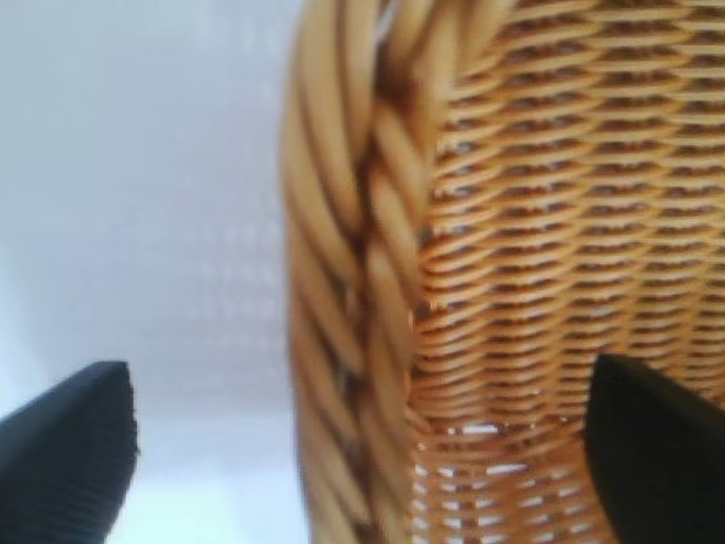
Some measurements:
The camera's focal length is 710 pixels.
Give the depth of point 551,70 relative to the camera. [m] Just the number.
0.152
the depth at point 124,132? [m] Just the number.
0.142
Calculate the distance from point 19,428 to point 528,378. [m] Just the number.
0.141
